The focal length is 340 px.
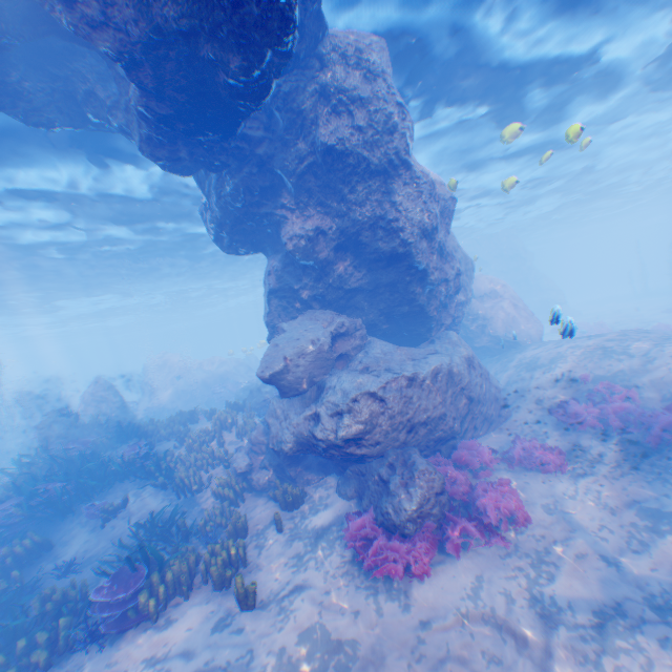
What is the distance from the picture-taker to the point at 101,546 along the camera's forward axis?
940 cm

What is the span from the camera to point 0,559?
9000 millimetres

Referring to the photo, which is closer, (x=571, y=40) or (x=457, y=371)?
(x=457, y=371)

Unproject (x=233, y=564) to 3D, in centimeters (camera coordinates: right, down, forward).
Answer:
(-234, 521, 766)

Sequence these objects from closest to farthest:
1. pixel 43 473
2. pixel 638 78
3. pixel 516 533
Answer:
pixel 516 533 < pixel 43 473 < pixel 638 78

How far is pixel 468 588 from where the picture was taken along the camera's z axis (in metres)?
6.29

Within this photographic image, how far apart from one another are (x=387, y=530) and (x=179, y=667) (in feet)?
14.4

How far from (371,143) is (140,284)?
1245 inches

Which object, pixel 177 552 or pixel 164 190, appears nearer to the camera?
pixel 177 552

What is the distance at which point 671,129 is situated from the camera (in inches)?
848

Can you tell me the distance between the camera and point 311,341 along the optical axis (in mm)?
10336

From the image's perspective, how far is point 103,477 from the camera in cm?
1170

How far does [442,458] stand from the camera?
946 cm

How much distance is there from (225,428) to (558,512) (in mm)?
11971

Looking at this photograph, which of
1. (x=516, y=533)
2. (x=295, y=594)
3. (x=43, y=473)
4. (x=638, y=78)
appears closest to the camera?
(x=295, y=594)

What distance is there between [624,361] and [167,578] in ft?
50.0

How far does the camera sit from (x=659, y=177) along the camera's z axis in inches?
1345

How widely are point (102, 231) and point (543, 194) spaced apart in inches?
1395

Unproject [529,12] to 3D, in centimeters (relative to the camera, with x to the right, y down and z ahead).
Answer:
(569, -952, 988)

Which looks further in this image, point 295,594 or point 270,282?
point 270,282

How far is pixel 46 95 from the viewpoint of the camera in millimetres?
8070

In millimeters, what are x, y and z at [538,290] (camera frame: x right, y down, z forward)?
(25754, -5820, 42812)

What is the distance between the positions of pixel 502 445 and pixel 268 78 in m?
11.7
